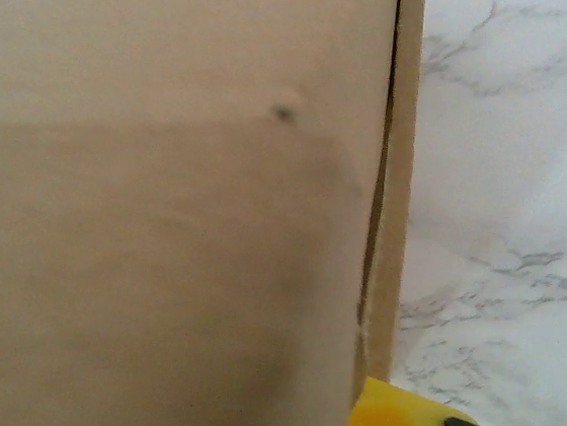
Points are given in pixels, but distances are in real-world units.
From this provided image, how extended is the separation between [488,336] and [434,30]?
0.14 meters

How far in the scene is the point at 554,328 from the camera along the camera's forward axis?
140 millimetres

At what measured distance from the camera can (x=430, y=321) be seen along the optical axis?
0.494ft

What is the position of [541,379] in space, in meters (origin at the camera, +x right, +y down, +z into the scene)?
(0.091, 0.058, 0.136)

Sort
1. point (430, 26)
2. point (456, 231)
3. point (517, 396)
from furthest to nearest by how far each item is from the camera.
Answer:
point (430, 26) → point (456, 231) → point (517, 396)

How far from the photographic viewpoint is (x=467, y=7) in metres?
0.19

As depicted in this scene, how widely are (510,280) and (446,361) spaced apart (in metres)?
0.04

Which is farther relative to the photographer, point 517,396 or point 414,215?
point 414,215

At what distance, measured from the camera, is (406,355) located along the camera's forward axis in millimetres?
149

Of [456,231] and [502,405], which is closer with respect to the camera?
[502,405]

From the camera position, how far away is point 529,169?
158mm

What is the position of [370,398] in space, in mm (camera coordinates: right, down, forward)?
(16, 33, 70)

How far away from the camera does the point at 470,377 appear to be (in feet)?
0.47

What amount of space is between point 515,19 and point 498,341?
0.458 feet

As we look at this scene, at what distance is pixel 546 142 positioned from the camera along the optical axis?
0.522 feet

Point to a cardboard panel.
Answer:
(166, 233)

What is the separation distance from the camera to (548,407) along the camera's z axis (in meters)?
0.13

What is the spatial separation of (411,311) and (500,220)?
0.165 ft
